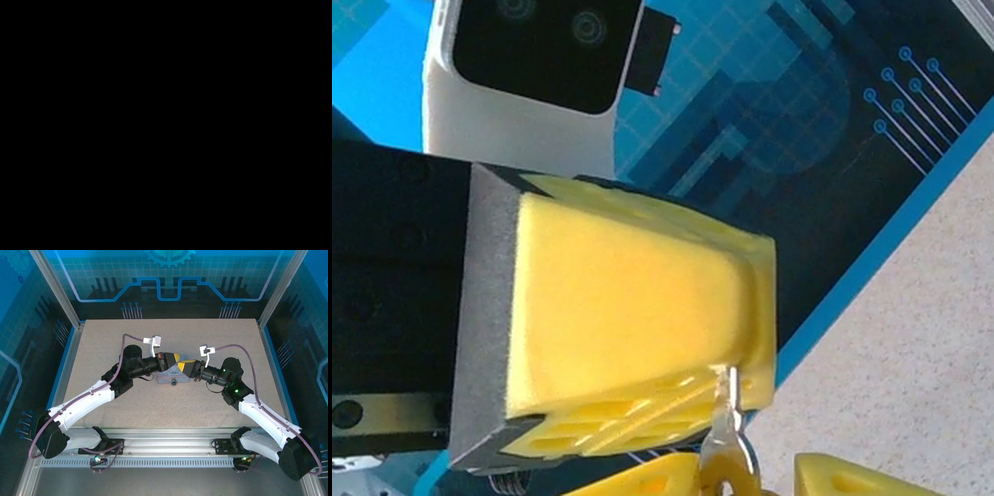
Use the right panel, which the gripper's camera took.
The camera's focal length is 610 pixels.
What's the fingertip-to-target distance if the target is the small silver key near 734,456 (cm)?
approx 0.8 cm

